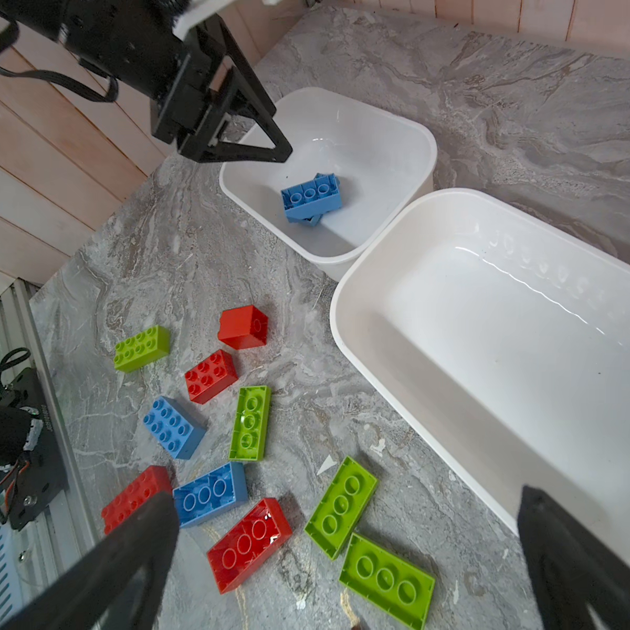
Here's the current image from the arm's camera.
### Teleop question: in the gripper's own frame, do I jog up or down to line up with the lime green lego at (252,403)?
Down.

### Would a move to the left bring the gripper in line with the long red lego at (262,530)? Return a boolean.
True

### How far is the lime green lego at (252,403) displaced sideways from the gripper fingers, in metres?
0.101 m left.

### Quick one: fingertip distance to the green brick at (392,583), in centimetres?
20.2 cm.

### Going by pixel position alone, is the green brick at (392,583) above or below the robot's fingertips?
Below.

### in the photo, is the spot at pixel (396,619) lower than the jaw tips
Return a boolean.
True.

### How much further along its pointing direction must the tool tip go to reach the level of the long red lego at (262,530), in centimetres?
12.3 cm.

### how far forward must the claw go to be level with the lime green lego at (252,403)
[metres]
0.213 m.

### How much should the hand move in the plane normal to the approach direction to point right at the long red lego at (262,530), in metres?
0.075 m left; 0.195 m down.

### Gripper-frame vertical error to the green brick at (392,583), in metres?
0.184 m down.

